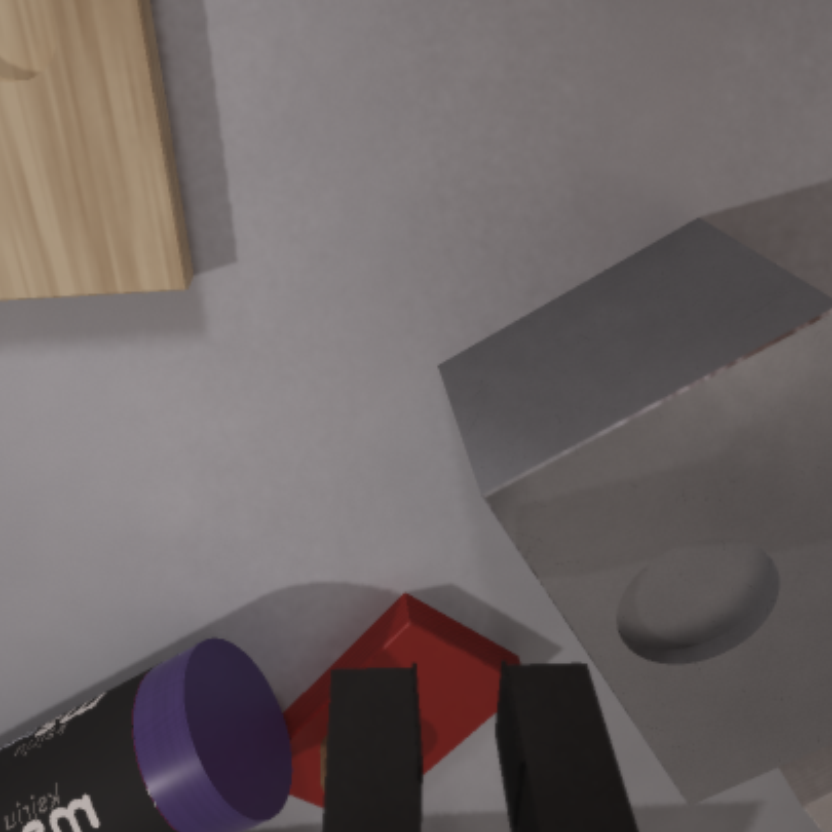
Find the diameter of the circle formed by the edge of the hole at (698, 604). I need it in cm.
3.4

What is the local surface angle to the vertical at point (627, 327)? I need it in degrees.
0

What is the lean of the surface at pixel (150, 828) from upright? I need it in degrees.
77

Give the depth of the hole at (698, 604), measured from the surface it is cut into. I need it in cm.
0.4

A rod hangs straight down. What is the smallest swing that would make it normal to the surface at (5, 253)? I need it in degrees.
0

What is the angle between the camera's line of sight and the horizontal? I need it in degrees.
59

